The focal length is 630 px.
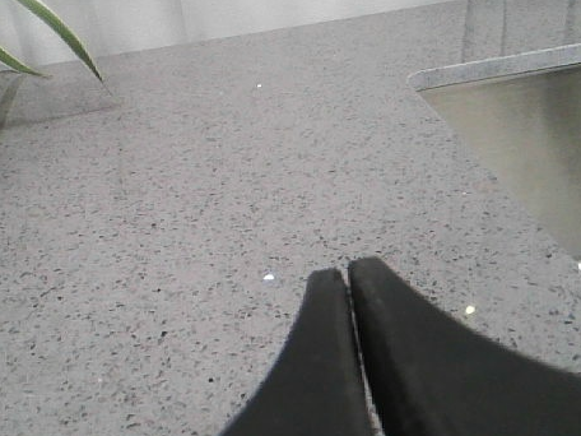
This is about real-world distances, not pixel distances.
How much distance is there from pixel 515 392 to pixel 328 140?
0.311 meters

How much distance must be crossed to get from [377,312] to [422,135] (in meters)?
0.279

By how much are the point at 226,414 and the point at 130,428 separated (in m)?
0.032

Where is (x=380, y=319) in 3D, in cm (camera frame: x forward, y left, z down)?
(9.7, -1.4, 1.5)

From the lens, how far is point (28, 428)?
0.719ft

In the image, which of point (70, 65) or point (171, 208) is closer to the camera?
point (171, 208)

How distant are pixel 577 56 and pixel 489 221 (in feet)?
0.859

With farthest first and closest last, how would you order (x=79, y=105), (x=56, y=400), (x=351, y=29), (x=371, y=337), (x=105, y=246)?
(x=351, y=29)
(x=79, y=105)
(x=105, y=246)
(x=56, y=400)
(x=371, y=337)

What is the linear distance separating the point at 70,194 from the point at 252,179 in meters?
0.107

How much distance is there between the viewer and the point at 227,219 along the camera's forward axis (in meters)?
0.312

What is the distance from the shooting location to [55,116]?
1.557ft

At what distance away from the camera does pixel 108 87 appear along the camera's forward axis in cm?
51.7

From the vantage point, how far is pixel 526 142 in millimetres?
502

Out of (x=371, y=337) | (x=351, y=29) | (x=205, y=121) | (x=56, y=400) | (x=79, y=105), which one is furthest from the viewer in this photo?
(x=351, y=29)

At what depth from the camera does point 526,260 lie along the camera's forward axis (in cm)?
25.5

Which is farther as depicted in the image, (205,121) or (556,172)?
(556,172)

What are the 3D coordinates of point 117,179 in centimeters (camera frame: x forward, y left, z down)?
(36.8, 10.1, -2.3)

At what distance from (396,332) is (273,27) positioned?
54.9cm

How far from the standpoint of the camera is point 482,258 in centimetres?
26.0

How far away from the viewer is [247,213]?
0.315m

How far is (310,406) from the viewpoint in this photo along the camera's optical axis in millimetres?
74

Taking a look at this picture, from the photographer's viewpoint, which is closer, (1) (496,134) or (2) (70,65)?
(1) (496,134)

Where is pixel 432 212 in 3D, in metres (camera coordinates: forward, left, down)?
(0.294, -0.066, -0.003)
